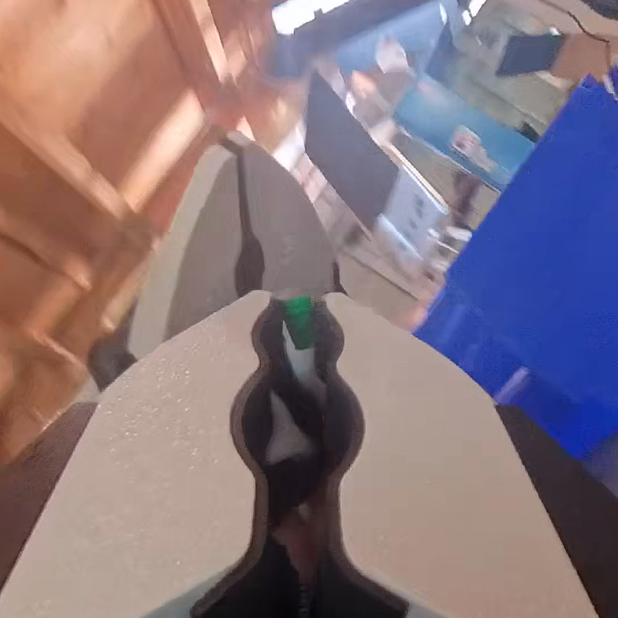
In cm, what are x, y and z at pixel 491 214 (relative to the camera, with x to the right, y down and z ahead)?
(8.8, -4.5, 31.0)

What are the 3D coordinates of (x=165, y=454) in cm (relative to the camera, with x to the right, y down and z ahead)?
(-1.9, 2.0, 8.5)

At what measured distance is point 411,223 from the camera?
1391 mm

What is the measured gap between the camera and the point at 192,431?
3.53 inches

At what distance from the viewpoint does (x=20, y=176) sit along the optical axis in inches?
161.37

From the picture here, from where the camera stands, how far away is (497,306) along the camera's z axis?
0.895ft

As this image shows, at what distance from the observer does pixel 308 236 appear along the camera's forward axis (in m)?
0.157

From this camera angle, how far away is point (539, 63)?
2864 millimetres

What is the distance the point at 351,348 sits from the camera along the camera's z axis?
108mm

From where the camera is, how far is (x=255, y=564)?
0.232 feet

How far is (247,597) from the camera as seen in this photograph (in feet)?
0.228
